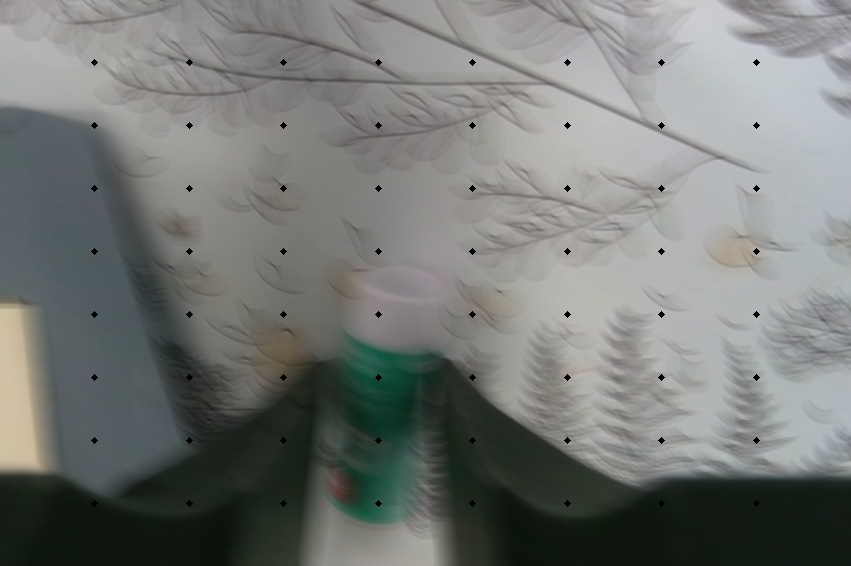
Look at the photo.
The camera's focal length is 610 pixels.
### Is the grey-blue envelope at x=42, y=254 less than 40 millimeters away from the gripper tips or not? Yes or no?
no

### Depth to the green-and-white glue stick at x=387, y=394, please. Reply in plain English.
139 millimeters from the camera.

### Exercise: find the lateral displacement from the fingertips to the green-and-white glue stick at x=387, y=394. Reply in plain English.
Best guess: 2 millimeters to the right.

